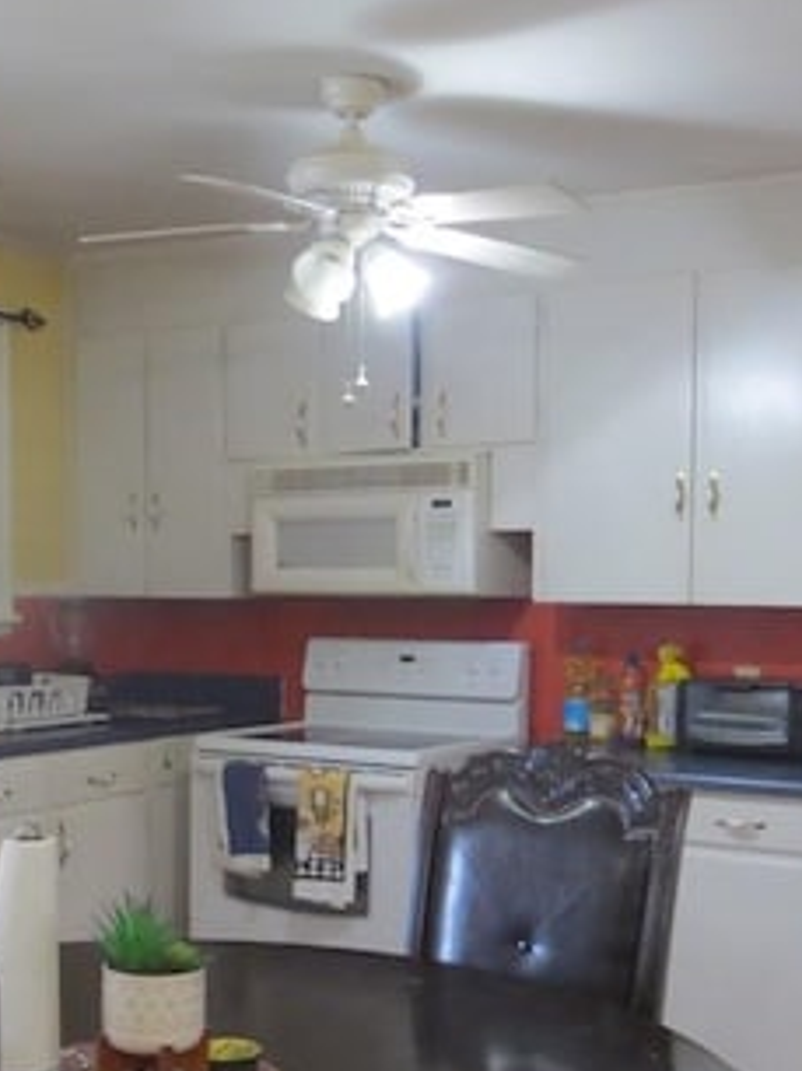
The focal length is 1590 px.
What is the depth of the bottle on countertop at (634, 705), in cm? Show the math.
Edge pixels: (631, 654), (633, 746)
Actual size ≈ 24.4 cm
Size in the image = √((633 - 631)² + (746 - 654)²) = 92 px
Depth = focal length × actual size / size in the image = 1590 × 24.4 / 92 = 421.7 cm
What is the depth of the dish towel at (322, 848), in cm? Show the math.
Edge pixels: (334, 768), (326, 909)
Actual size ≈ 35.6 cm
Size in the image = √((334 - 326)² + (909 - 768)²) = 141 px
Depth = focal length × actual size / size in the image = 1590 × 35.6 / 141 = 401.4 cm
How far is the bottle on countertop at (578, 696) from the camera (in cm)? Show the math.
Edge pixels: (581, 650), (575, 744)
Actual size ≈ 25.2 cm
Size in the image = √((581 - 575)² + (744 - 650)²) = 94 px
Depth = focal length × actual size / size in the image = 1590 × 25.2 / 94 = 426.3 cm
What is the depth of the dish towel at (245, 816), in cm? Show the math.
Edge pixels: (242, 758), (248, 874)
Actual size ≈ 30.1 cm
Size in the image = √((248 - 242)² + (874 - 758)²) = 116 px
Depth = focal length × actual size / size in the image = 1590 × 30.1 / 116 = 412.6 cm
